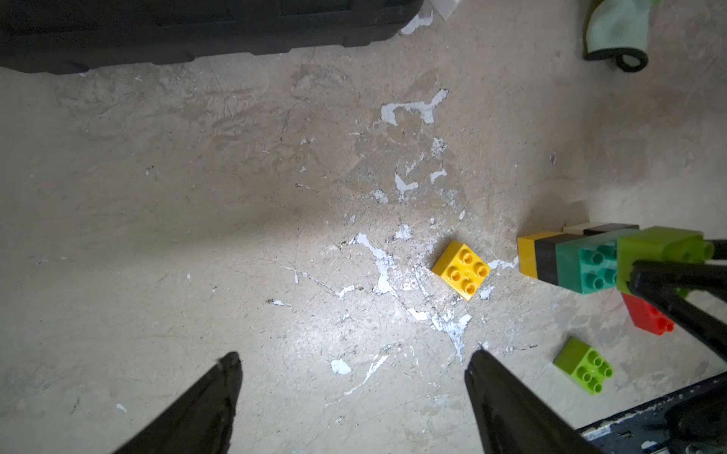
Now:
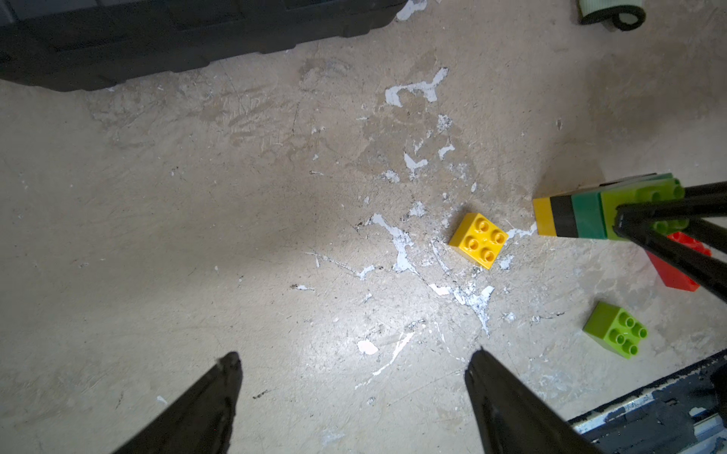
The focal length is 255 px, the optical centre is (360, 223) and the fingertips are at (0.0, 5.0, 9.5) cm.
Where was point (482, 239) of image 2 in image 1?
[465, 270]
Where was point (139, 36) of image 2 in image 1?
[113, 28]
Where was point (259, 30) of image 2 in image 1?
[250, 33]
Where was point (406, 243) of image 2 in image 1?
[388, 266]
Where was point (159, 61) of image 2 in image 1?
[138, 52]
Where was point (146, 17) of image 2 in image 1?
[120, 9]
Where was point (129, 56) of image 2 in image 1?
[101, 46]
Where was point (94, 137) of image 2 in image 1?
[61, 125]
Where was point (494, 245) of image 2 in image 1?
[476, 277]
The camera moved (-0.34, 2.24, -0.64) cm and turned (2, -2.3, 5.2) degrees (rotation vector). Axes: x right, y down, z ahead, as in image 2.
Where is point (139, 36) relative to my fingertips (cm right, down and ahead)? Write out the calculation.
In image 1: (113, 28)
Lens distortion: small
Without the rotation = (113, 28) rotated by (-2, 2.3, -5.2) degrees = (122, 70)
Parallax in y = 70 − 36 = 34 px
Pixels from centre = 70 − 223 = -153 px
Depth = (focal length × move down − pixels from centre × move ahead) / parallax = (255 × 2.24 − (-153) × (-0.64)) / 34 = (571.2 − 97.92) / 34 = 473.28 / 34 = 13.9 cm
Right of the camera ≈ -12.1 cm
Down from the camera ≈ -9.5 cm
From the fingertips = (right, down, depth) − fingertips = (-12.1, -9.5, 13.9) − (0.0, 5.0, 9.5) = (-12.1, -14.5, 4.4) cm
Between the fingers? no
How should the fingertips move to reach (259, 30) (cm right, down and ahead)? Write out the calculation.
In image 1: (250, 33)
Lens distortion: small
Without the rotation = (250, 33) rotated by (-2, 2.3, -5.2) degrees = (249, 59)
Parallax in y = 59 − 30 = 29 px
Pixels from centre = 59 − 223 = -164 px
Depth = (focal length × move down − pixels from centre × move ahead) / parallax = (255 × 2.24 − (-164) × (-0.64)) / 29 = (571.2 − 104.96) / 29 = 466.24 / 29 = 16.1 cm
Right of the camera ≈ -6.4 cm
Down from the camera ≈ -11.4 cm
From the fingertips = (right, down, depth) − fingertips = (-6.4, -11.4, 16.1) − (0.0, 5.0, 9.5) = (-6.4, -16.4, 6.6) cm
Between the fingers? no
